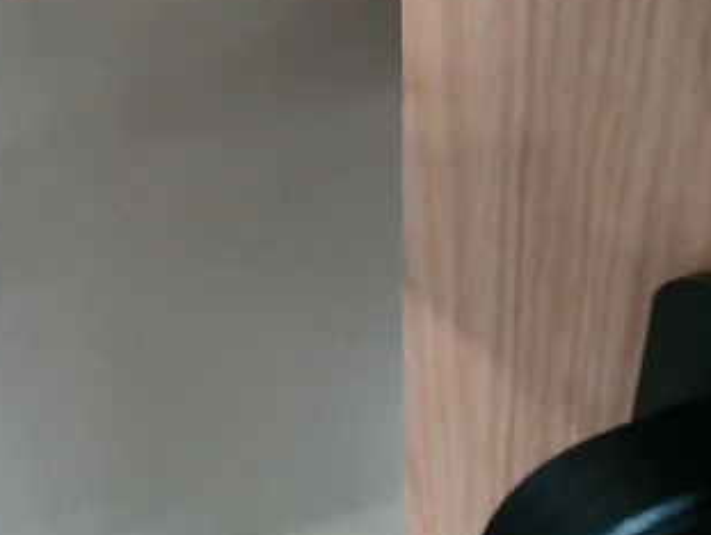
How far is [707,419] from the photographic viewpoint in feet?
0.417

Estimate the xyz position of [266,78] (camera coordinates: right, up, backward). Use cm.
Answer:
(-3.6, 7.6, -35.4)

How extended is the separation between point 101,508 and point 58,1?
250 millimetres

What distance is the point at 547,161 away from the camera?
0.153 meters

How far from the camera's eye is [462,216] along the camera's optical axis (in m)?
0.181

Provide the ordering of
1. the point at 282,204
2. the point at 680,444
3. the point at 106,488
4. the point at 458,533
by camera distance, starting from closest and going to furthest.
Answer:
the point at 680,444
the point at 458,533
the point at 282,204
the point at 106,488

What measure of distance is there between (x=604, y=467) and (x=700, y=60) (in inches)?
2.22

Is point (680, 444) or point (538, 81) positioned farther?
point (538, 81)

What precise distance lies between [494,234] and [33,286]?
9.66 inches

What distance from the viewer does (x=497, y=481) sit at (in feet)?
0.653

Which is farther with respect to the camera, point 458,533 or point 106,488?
point 106,488

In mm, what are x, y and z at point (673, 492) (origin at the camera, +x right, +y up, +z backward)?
(41, -29, -120)

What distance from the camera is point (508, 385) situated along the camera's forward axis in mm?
182

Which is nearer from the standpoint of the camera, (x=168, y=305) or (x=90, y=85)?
(x=90, y=85)

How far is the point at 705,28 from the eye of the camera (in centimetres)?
11.7

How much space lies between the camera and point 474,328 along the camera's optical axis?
18.9 cm

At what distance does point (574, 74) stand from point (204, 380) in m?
0.309

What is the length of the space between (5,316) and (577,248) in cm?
27.8

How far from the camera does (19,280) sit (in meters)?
0.354

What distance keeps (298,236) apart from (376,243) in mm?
40

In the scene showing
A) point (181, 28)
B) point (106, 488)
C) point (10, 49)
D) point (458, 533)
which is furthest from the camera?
point (106, 488)

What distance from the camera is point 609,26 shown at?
0.132 m

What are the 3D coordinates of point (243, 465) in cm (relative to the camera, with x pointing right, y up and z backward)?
(-5.8, -10.1, -45.6)
